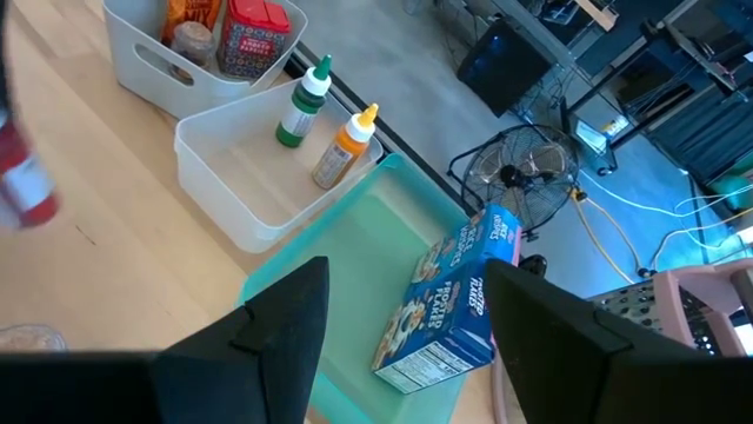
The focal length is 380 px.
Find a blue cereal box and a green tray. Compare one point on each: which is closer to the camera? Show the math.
Blue cereal box: at (435, 345), depth ≈ 28.5 cm
Green tray: at (395, 213), depth ≈ 48.1 cm
Compare the depths: 28.5 < 48.1
Answer: blue cereal box
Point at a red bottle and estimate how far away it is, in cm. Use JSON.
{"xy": [27, 186], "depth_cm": 21.1}
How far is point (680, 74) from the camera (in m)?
2.529
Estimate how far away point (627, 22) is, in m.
2.912
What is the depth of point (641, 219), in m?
3.000
